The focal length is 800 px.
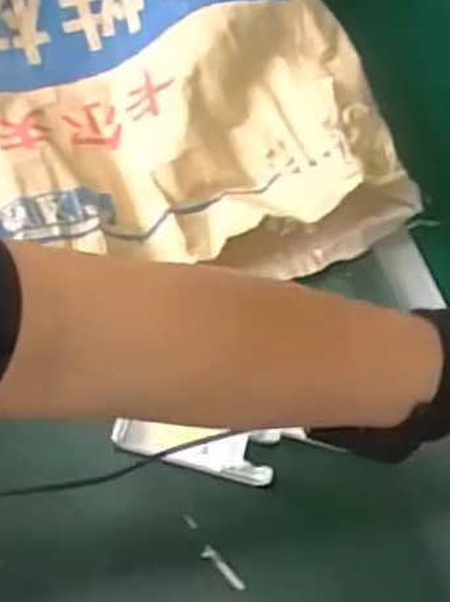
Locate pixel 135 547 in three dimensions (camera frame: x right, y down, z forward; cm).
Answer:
(-5.7, 15.4, 50.8)

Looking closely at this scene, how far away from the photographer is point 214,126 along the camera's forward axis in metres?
0.661

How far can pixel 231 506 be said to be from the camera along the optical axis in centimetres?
53.0

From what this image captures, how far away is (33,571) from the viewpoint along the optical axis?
1.600 ft

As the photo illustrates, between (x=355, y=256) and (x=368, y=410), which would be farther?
(x=355, y=256)

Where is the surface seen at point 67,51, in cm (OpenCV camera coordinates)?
(-14.6, -23.0, 72.1)

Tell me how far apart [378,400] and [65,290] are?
15.7 cm

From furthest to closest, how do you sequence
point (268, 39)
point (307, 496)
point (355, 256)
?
point (268, 39) > point (355, 256) > point (307, 496)

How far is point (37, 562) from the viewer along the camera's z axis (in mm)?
490

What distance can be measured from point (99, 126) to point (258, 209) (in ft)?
0.548

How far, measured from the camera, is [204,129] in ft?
2.182

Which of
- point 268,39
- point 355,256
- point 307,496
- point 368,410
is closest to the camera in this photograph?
point 368,410

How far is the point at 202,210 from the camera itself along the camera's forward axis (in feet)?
2.056

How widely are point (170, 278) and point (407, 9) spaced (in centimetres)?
81.9

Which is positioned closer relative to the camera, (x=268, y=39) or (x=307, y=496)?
(x=307, y=496)

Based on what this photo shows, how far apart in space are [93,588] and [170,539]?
0.056m

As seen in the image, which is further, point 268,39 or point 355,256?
point 268,39

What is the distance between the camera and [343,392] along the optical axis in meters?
0.371

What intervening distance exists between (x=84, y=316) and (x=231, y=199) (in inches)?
12.37

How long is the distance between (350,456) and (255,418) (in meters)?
0.189

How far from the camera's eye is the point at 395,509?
1.803 ft

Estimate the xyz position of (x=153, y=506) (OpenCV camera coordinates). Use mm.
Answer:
(-46, 130, 518)

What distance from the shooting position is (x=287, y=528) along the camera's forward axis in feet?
1.753
